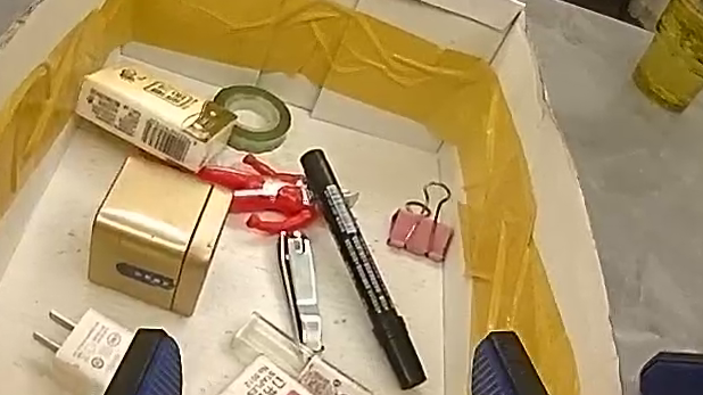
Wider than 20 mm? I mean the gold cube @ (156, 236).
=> Yep
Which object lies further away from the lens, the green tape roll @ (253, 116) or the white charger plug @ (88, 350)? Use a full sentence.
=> Given the green tape roll @ (253, 116) and the white charger plug @ (88, 350), the farther one from the lens is the green tape roll.
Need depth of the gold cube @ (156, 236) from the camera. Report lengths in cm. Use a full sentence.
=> The z-distance from the camera to the gold cube @ (156, 236) is 28.1 cm.
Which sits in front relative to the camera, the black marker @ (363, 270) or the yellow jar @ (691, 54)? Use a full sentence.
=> Between the yellow jar @ (691, 54) and the black marker @ (363, 270), the nearer to the camera turns out to be the black marker.
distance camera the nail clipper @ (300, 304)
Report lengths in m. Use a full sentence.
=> The nail clipper @ (300, 304) lies at roughly 0.327 m from the camera.
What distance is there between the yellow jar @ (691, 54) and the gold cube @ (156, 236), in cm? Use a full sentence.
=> The real-world distance between the yellow jar @ (691, 54) and the gold cube @ (156, 236) is approximately 53.3 cm.
